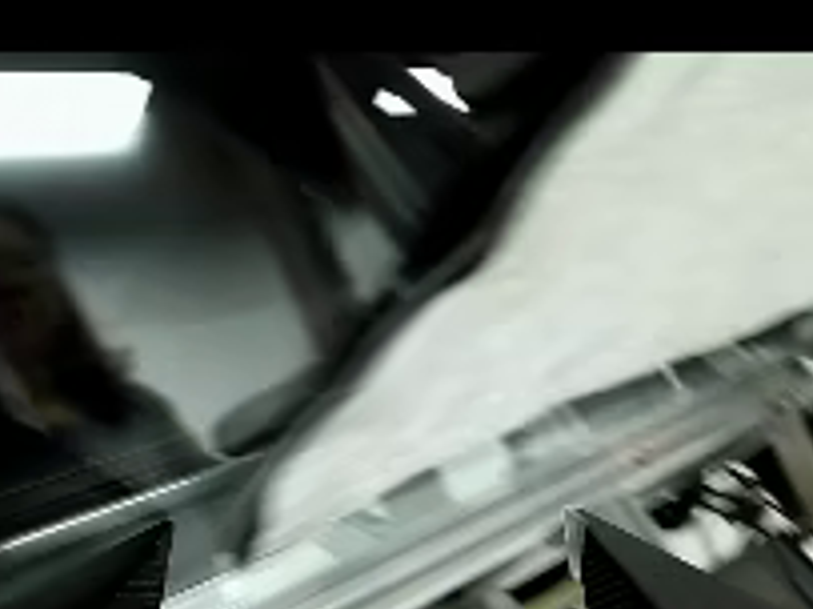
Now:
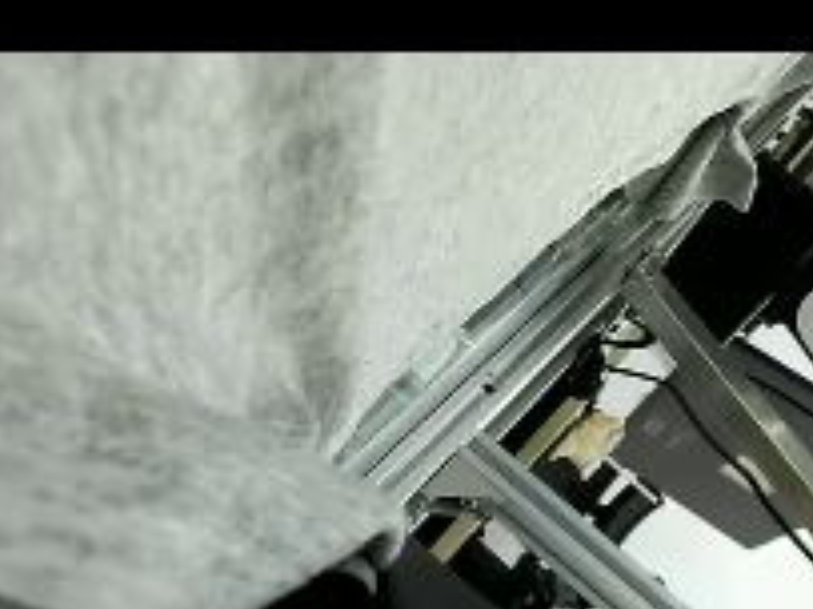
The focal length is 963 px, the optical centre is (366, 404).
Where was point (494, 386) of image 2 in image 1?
[651, 468]
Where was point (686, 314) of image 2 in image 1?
out of view
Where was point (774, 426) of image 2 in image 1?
out of view
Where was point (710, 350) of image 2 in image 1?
out of view
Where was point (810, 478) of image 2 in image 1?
out of view
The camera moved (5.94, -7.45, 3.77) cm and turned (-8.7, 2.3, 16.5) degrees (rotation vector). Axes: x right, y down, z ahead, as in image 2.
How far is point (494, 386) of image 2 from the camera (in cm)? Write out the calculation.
Match in image 1: (651, 468)
Lens distortion: small
With the camera's turn undone = (651, 468) rotated by (8.7, -2.3, -16.5) degrees = (597, 246)
Shift in y = 246 - 386 = -140 px
Pixels from centre = 246 - 404 = -158 px
Depth = (focal length * move down - pixels from centre * move ahead) / shift = (963 * (-7.45) - (-158) * 3.77) / (-140) = (-7174.35 - (-595.66)) / (-140) = -6578.69 / (-140) = 47.0 cm
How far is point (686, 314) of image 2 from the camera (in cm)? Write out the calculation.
Match in image 1: out of view, so can't triangulate
Depth: about 54.0 cm
